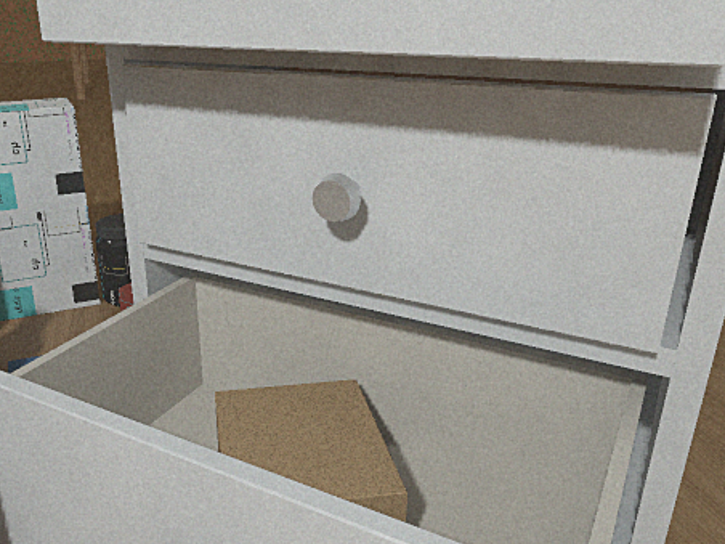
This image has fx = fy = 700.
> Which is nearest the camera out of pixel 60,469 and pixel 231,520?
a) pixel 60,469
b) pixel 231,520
b)
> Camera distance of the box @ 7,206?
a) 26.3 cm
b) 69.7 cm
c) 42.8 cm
b)
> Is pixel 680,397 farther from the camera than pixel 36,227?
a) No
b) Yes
a)
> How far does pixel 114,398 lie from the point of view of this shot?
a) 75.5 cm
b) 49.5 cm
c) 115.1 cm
b)
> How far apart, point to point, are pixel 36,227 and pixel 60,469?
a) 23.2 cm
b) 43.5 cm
b)
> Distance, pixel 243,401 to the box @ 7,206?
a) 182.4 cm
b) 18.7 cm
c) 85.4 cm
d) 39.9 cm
d)
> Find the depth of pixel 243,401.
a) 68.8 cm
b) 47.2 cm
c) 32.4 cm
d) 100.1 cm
b)
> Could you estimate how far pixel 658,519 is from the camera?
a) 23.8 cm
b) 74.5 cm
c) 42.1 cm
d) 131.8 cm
c)
